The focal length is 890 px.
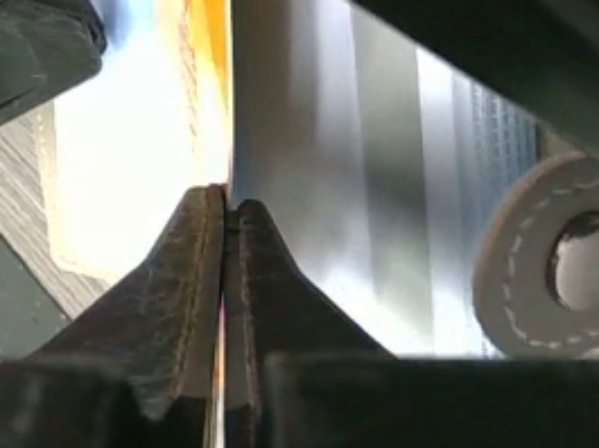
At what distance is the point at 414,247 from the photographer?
150 millimetres

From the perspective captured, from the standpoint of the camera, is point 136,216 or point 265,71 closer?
point 265,71

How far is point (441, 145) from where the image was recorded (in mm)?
139

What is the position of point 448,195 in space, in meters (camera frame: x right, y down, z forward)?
(0.023, -0.005, 0.140)

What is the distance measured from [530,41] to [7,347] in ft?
1.004

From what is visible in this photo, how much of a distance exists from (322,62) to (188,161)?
0.133ft

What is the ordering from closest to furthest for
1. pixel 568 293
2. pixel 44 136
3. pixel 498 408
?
pixel 498 408 → pixel 568 293 → pixel 44 136

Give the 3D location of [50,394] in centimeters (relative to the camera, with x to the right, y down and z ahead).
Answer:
(-1.0, 0.7, 3.5)

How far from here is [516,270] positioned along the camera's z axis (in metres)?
0.095

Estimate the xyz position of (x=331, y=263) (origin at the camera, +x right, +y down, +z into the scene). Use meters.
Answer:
(0.006, 0.007, 0.167)

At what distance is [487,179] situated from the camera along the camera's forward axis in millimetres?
133

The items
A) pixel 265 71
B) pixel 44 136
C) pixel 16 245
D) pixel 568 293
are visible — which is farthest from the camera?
pixel 16 245

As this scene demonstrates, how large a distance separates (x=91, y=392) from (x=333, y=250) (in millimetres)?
127

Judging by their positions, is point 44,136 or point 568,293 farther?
point 44,136

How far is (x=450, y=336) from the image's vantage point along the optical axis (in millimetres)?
150

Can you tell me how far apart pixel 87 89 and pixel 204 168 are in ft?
0.160

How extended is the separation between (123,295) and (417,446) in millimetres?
68

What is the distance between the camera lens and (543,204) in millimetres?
94

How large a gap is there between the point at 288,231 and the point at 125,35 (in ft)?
0.186

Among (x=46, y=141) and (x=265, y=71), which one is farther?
(x=46, y=141)

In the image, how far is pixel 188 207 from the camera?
13.6 centimetres

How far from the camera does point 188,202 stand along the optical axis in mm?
139

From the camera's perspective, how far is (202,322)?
0.304ft
